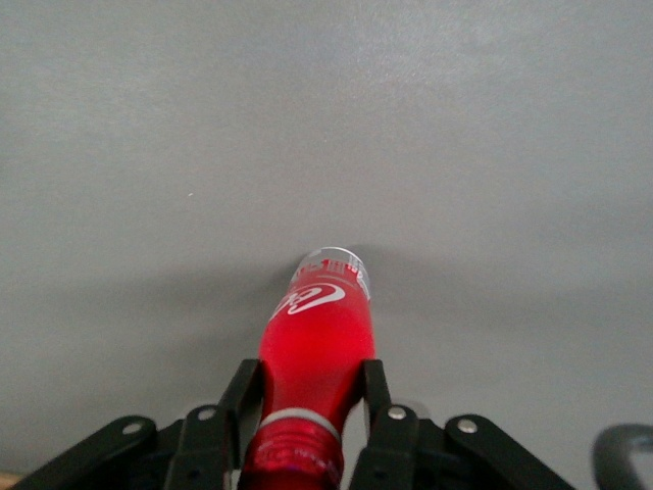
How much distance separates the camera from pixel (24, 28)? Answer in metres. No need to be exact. About 0.27 m.
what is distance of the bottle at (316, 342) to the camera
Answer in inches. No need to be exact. About 6 in.
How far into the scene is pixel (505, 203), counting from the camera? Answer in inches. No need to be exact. About 12 in.
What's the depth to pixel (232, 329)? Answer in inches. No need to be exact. About 13 in.
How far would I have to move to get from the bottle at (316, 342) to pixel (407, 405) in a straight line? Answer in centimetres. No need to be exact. About 23 cm.
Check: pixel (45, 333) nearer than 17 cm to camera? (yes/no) No.
